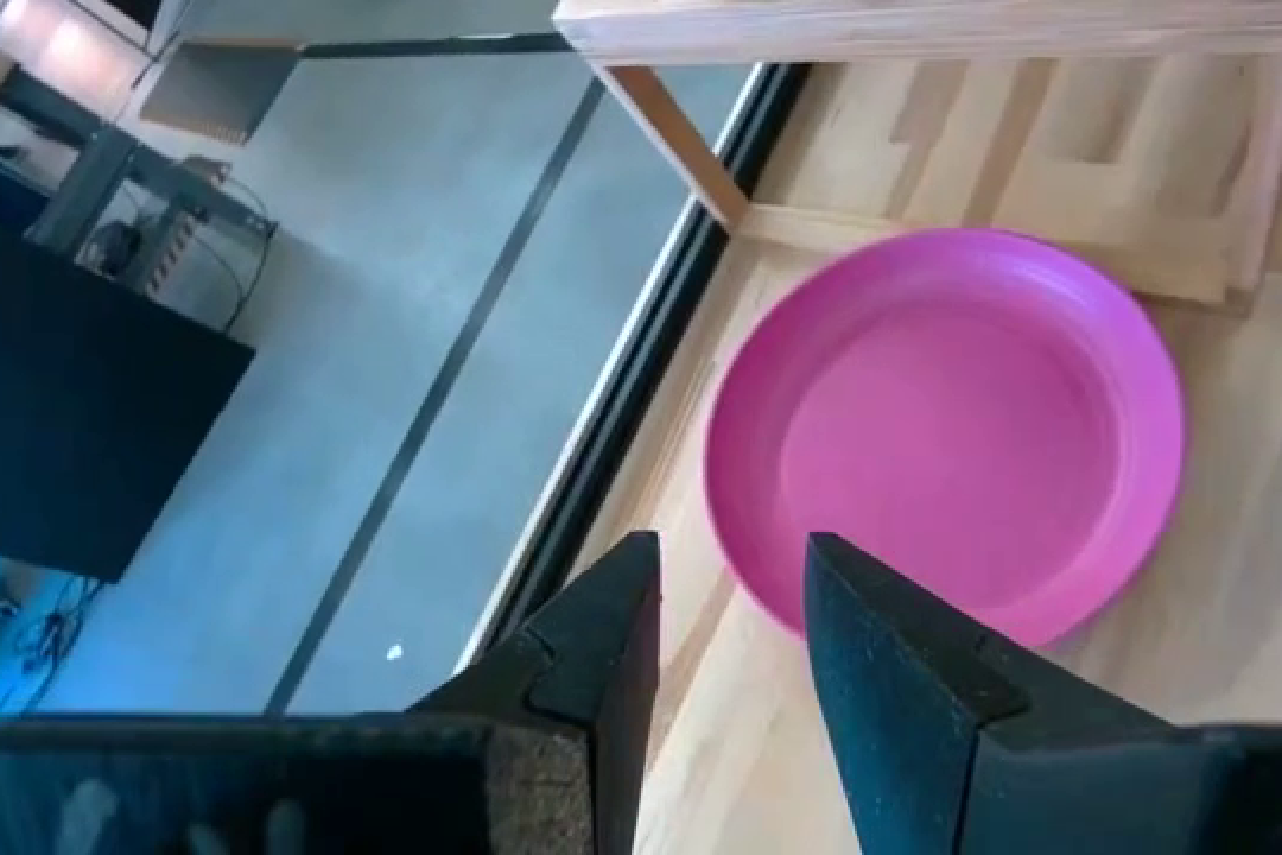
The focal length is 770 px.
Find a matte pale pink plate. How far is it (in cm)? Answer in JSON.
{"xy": [948, 419], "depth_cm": 33.8}
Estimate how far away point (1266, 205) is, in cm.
23.9
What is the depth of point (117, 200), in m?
2.687
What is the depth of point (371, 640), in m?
1.767
